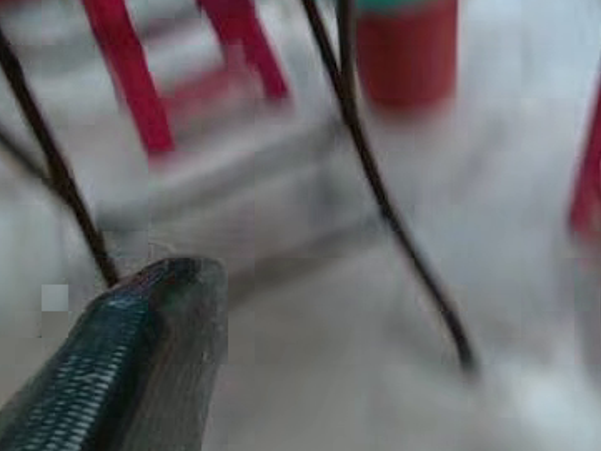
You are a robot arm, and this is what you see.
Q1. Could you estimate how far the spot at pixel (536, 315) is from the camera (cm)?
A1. 96.5 centimeters.

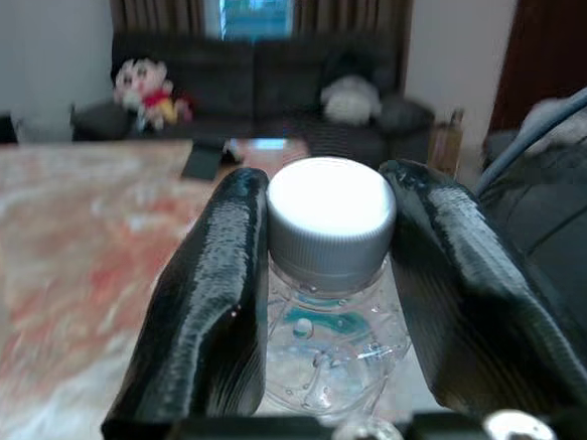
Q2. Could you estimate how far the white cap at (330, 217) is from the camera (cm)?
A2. 8.1 centimeters.

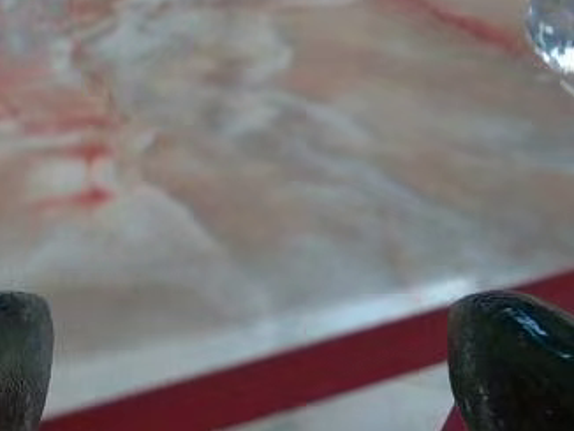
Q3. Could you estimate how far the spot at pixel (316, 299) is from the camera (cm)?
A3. 15.4 centimeters.

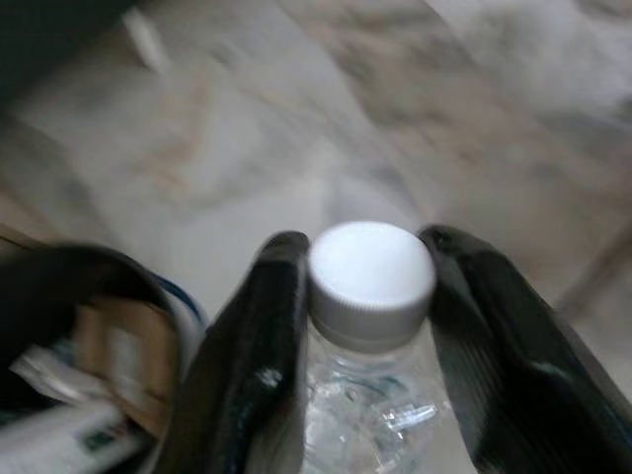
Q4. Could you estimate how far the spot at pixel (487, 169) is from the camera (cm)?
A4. 87.9 centimeters.

